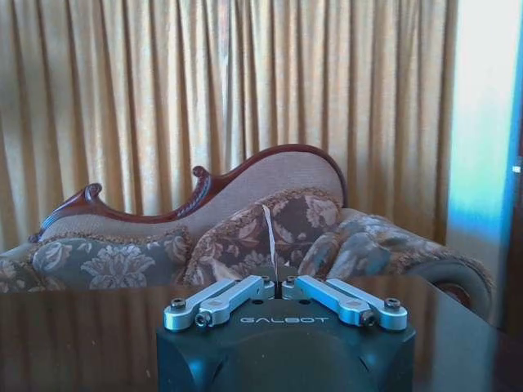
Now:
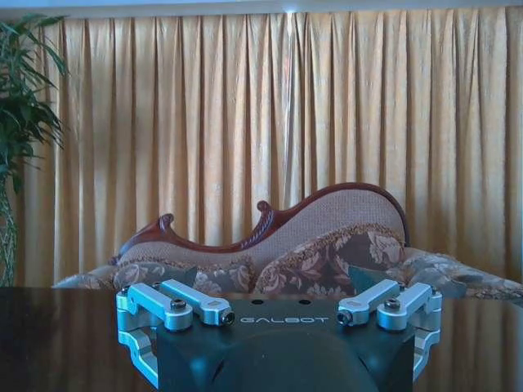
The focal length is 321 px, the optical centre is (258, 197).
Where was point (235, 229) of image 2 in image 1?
[175, 196]
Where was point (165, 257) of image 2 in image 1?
[93, 232]
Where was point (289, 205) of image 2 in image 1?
[230, 168]
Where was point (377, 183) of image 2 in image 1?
[319, 143]
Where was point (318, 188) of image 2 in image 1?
[260, 148]
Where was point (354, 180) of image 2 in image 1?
[296, 139]
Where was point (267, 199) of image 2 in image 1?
[207, 163]
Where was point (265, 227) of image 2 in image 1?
[202, 194]
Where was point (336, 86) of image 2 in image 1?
[277, 39]
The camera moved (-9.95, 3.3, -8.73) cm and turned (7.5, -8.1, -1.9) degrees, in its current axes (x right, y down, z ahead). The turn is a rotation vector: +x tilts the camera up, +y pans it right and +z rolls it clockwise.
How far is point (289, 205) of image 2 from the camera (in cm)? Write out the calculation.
Match in image 1: (230, 168)
Lens distortion: small
With the camera's turn undone = (230, 168) rotated by (-7.5, 8.1, 1.9) degrees = (276, 210)
Shift in x = 276 - 289 = -13 px
Pixels from centre = 276 - 258 = 18 px
Depth = (focal length × move right - pixels from centre × move ahead) / shift = (321 × (-9.95) - 18 × (-8.73)) / (-13) = (-3193.95 - (-157.14)) / (-13) = -3036.81 / (-13) = 233.6 cm
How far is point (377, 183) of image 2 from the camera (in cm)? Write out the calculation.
Match in image 1: (319, 143)
Lens distortion: small
With the camera's turn undone = (319, 143) rotated by (-7.5, 8.1, 1.9) degrees = (368, 187)
Shift in x = 368 - 377 = -9 px, too small to triangulate
Depth by eye ≈ 233.1 cm
